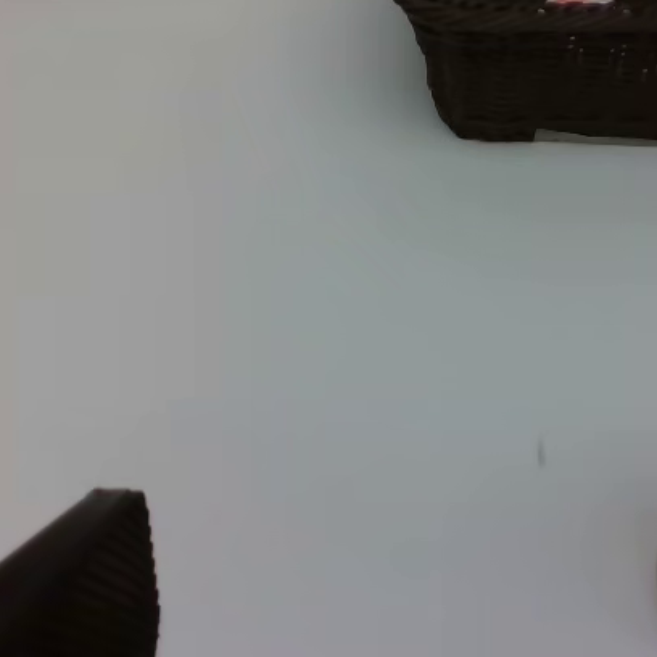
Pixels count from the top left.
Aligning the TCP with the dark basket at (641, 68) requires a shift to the right.
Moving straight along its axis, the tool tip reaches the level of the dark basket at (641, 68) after 15.5in.
